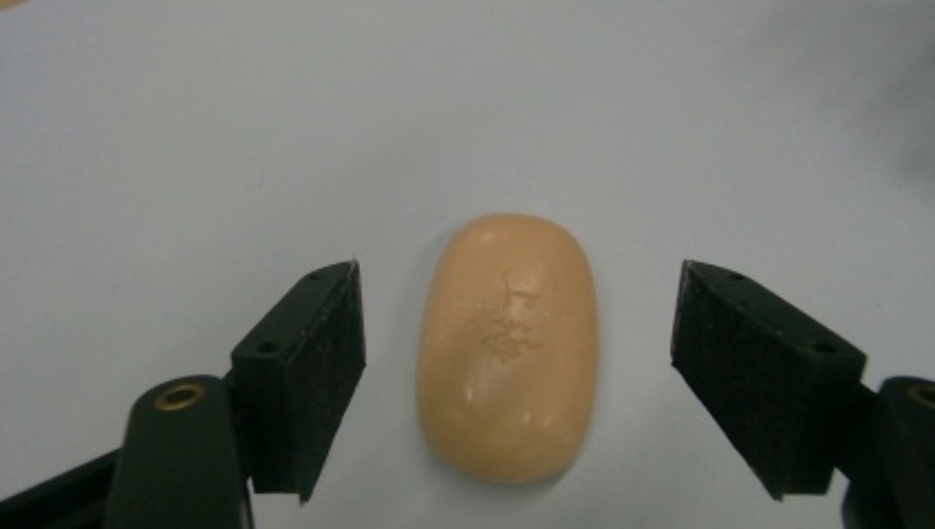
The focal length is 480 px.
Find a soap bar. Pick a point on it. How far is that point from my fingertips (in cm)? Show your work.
Where the fingertips would meet: pixel (511, 292), depth ≈ 11.2 cm
Soap bar: pixel (508, 347), depth ≈ 14.6 cm
Ahead = object depth - fingertip depth = 14.6 - 11.2 = 3.4 cm
Right of the fingertips ≈ 0.2 cm
Down from the fingertips ≈ 1.9 cm
Total distance = √(ahead² + right² + down²) = √(3.4² + 0.2² + 1.9²) = 3.9 cm
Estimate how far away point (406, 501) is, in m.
0.146
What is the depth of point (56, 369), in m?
0.164
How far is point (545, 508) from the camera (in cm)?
14.5
